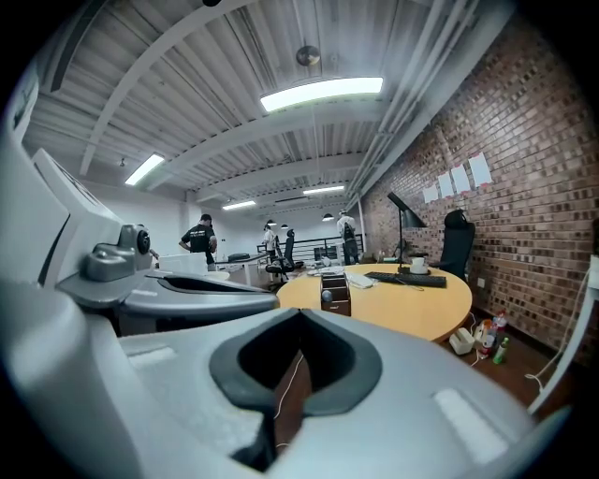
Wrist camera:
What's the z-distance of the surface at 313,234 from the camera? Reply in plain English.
The surface at 313,234 sits 5.20 m from the camera.
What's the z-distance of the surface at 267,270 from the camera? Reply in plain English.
The surface at 267,270 sits 2.78 m from the camera.
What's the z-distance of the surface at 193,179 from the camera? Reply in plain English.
The surface at 193,179 sits 3.23 m from the camera.
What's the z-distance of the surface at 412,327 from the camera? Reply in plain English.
The surface at 412,327 sits 0.30 m from the camera.
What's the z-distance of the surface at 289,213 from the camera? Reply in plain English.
The surface at 289,213 sits 5.26 m from the camera.
